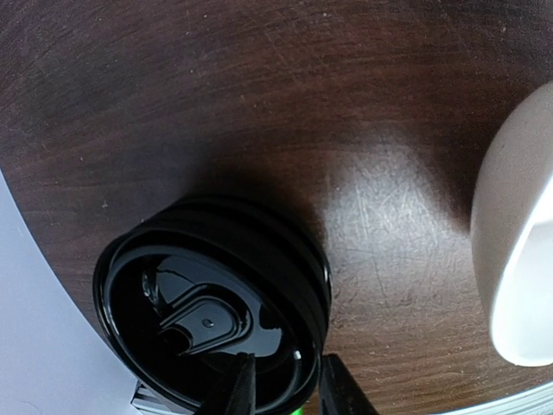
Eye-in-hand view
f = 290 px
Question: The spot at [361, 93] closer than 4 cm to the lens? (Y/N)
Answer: N

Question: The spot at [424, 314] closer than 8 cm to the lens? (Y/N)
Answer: N

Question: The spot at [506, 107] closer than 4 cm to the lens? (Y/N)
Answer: N

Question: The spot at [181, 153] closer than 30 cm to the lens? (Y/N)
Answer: Y

